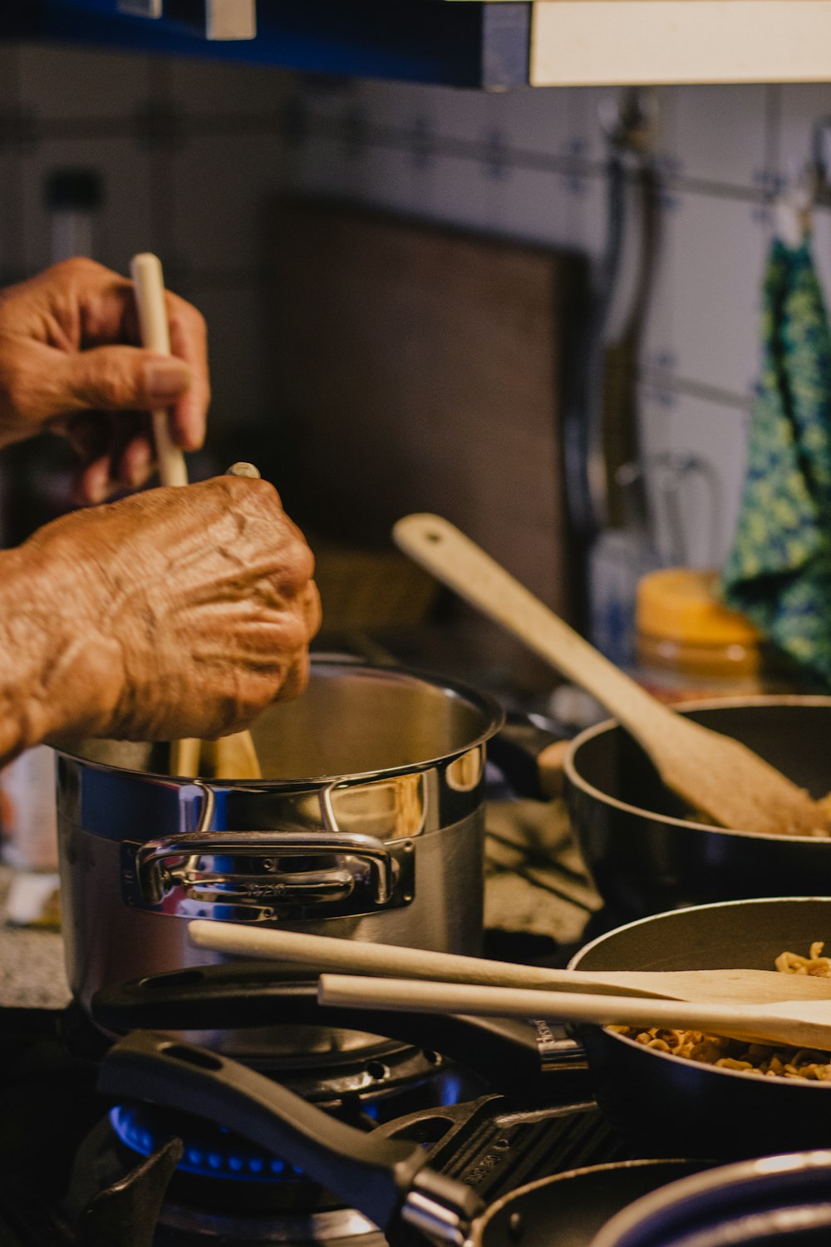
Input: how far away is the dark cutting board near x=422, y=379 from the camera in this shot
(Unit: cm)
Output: 220.6
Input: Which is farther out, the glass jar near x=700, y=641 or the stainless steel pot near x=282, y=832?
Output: glass jar
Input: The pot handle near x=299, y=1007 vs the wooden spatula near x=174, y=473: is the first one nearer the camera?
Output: yes
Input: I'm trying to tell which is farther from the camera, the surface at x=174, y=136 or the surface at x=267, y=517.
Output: surface at x=174, y=136
